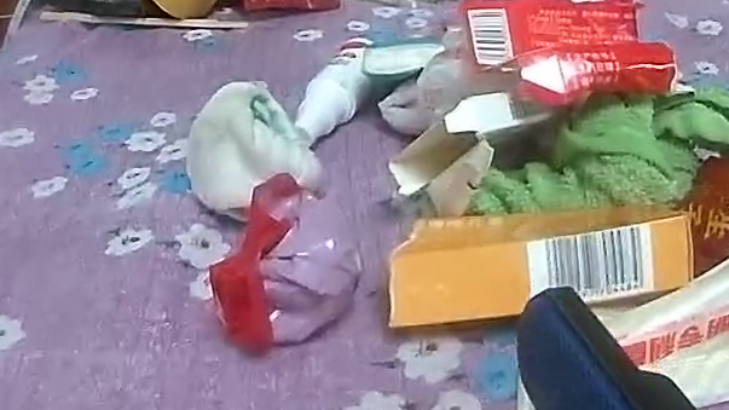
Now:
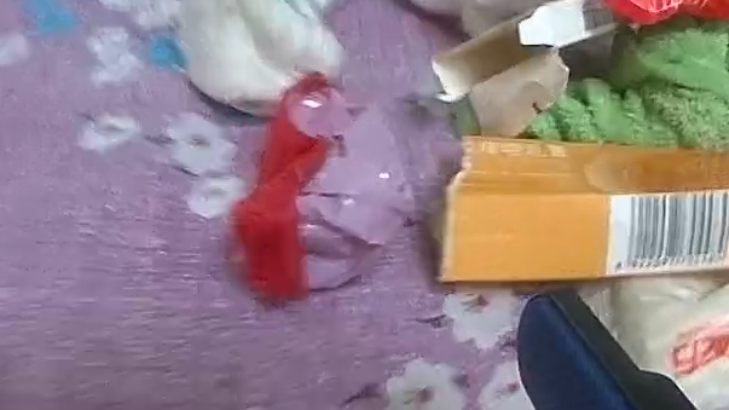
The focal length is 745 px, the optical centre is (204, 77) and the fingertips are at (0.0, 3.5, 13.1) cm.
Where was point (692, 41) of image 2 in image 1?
[614, 115]
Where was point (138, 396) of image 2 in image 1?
out of view
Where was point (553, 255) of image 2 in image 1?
[484, 299]
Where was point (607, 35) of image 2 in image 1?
[546, 124]
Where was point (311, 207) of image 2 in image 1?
[270, 268]
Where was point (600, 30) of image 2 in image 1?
[534, 119]
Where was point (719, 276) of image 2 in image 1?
[637, 300]
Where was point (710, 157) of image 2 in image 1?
[640, 211]
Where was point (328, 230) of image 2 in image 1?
[285, 285]
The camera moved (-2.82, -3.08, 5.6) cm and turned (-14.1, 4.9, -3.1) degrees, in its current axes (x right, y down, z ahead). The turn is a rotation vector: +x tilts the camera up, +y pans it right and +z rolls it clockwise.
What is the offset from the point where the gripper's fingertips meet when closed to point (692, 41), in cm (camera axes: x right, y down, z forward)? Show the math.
Same point in image 1: (614, 115)
Lens distortion: too large to triangulate
Depth ~ 21.9 cm
Right of the camera ~ 17.0 cm
Down from the camera ~ -1.2 cm
From the fingertips = (right, down, depth) - fingertips = (17.0, -1.2, 21.9) - (0.0, 3.5, 13.1) = (17.0, -4.7, 8.8) cm
Is that point where the fingertips would close? no
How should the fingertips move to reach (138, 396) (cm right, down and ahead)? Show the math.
Same point in image 1: out of view, so can't triangulate
Depth ~ 18.4 cm
Right of the camera ~ -1.8 cm
Down from the camera ~ 8.4 cm
From the fingertips = (right, down, depth) - fingertips = (-1.8, 8.4, 18.4) - (0.0, 3.5, 13.1) = (-1.8, 4.9, 5.3) cm
Is that point where the fingertips would close? no
